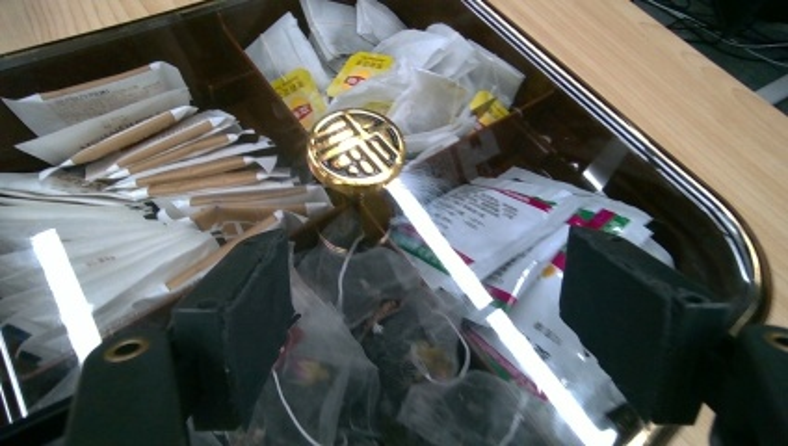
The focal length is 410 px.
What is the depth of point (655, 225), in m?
0.19
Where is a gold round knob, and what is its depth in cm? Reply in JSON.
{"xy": [357, 151], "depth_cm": 13.0}
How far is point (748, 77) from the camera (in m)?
1.40
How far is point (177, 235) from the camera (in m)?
0.14
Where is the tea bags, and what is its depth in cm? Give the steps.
Position in the image: (391, 354)
Edges: (362, 253), (426, 381)
Apparent span = sqrt((426 - 362)**2 + (381 - 253)**2) = 143 px
True span ~ 4.8 cm
Distance = focal length * true span / apparent span = 410 * 4.8 / 143 = 13.8 cm
